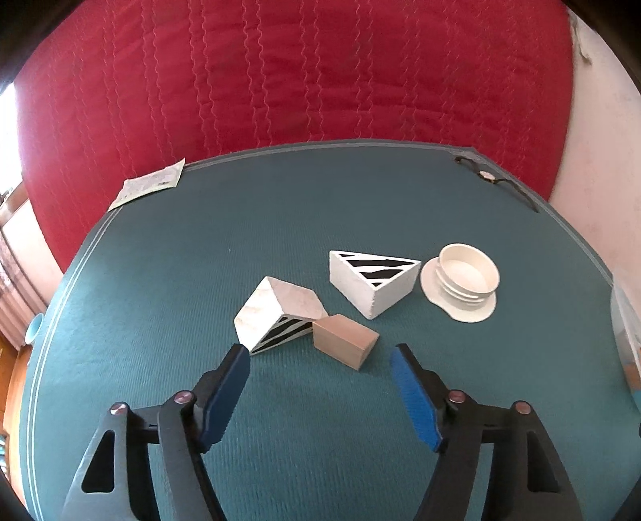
If a divider were set up midway between the paper slip at (161, 180) and the plain wooden block at (339, 337), which compartment would the plain wooden block at (339, 337) end up in, from the camera's view: right or left?
right

If x increases rightward in the image, is the image x of the plain wooden block at (339, 337) minus the image x of the paper slip at (161, 180) positive or negative?
positive

If a background remover erased everything farther away than the nearer of the paper slip at (161, 180) and the plain wooden block at (339, 337), would the paper slip at (161, 180) survive?
no

Suppose a depth sensor read the plain wooden block at (339, 337) as exactly as far away as the paper slip at (161, 180), and the reading for the paper slip at (161, 180) was accurate. Was the reading for the plain wooden block at (339, 337) too high or too low?
too high

